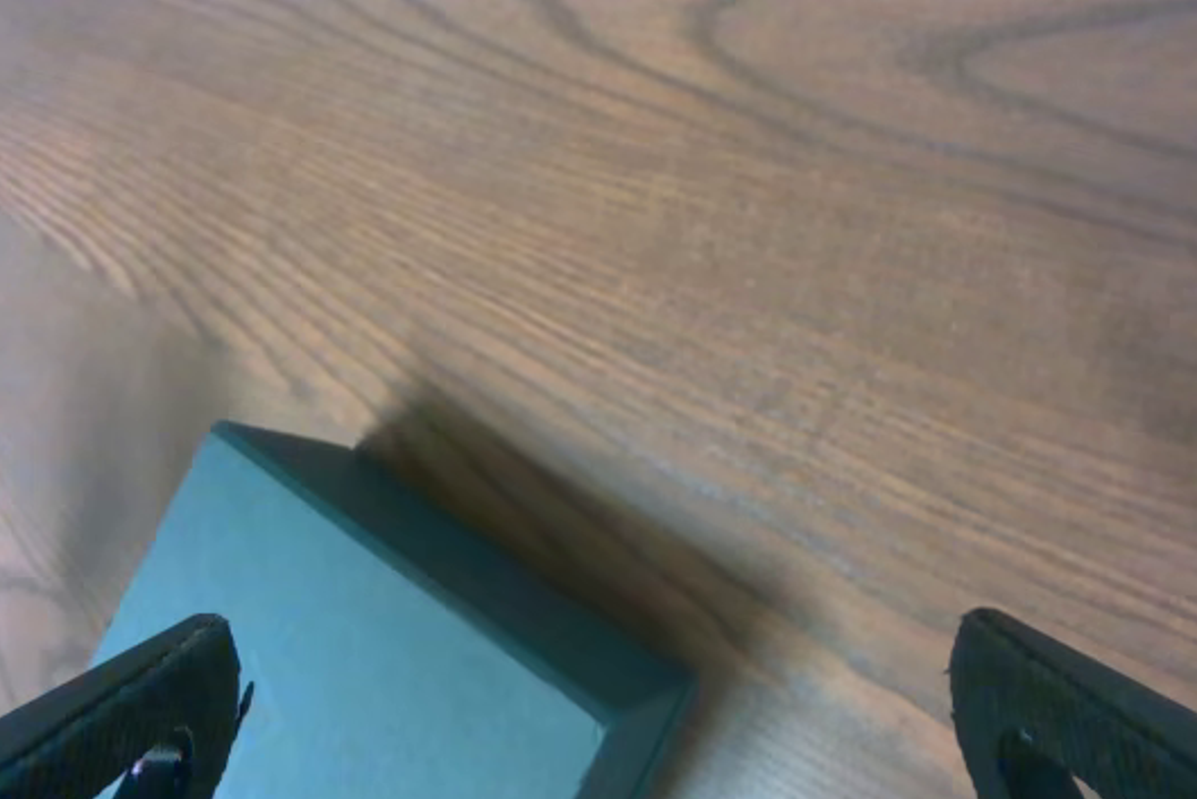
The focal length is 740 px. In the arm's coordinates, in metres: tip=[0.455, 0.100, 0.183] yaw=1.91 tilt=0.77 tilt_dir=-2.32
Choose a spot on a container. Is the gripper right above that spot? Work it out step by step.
Container: at (367, 655)
Where the gripper would land: (805, 614)
Offset right in the image: about -0.127 m
Offset up in the image: about -0.014 m
Image right, in the arm's axes = (cos(yaw), sin(yaw)) = (cos(1.91), sin(1.91)) = (-0.333, 0.943)
Image up, in the arm's axes = (-sin(yaw), cos(yaw)) = (-0.943, -0.333)
Move = offset right * image right + offset up * image up = -0.127 * (-0.333, 0.943) + (-0.014) * (-0.943, -0.333) = (0.055, -0.115) m
Target = tip + move = (0.455, 0.100) + (0.055, -0.115) = (0.510, -0.015) m
Distance to move = sqrt(0.055^2 + (-0.115)^2) = 0.127 m
Lined up (within 0.02 m)? 0.127 >= 0.02, so no
